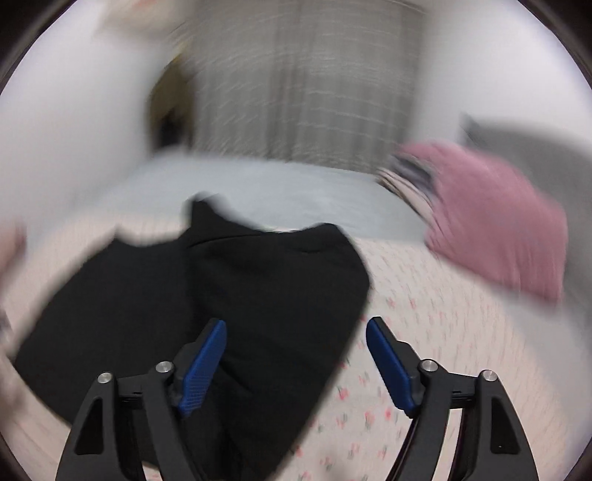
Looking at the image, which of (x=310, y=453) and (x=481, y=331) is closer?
(x=310, y=453)

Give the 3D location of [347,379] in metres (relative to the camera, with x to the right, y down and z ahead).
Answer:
(0.059, 0.138, 0.238)

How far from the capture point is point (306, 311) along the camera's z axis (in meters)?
0.287

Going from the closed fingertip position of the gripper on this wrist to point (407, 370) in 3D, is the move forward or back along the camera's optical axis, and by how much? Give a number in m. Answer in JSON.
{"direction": "back", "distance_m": 0.059}

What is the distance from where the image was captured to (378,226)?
0.621 m

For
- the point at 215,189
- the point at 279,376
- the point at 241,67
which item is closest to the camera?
the point at 279,376

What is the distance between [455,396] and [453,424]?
0.230 m

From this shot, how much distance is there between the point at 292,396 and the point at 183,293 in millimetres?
185

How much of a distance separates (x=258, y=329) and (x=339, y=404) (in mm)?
126

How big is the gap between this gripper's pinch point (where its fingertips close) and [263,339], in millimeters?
133

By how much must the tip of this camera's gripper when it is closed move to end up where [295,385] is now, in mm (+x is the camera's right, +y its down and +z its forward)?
(-3, 92, 83)

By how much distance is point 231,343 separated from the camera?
0.235m

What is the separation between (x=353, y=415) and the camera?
19.8cm

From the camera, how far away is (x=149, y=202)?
610 mm

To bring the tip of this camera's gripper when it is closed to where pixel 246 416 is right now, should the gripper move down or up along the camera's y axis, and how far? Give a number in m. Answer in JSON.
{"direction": "down", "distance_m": 0.111}

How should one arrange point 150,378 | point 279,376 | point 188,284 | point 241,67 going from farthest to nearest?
1. point 241,67
2. point 188,284
3. point 279,376
4. point 150,378

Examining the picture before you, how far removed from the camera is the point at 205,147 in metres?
2.062

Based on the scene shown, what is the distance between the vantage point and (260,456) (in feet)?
0.472

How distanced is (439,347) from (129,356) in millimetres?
410

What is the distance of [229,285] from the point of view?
0.948 ft

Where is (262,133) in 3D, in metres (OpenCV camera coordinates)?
(-0.342, -1.264, 2.008)

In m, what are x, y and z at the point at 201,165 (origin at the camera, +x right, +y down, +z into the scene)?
(-0.508, -0.508, 1.063)

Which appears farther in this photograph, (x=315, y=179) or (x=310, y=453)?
(x=315, y=179)

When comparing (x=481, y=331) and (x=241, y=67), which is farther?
(x=241, y=67)

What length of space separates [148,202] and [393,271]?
722 mm

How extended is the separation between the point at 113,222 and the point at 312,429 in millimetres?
666

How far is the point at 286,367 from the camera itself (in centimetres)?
22.8
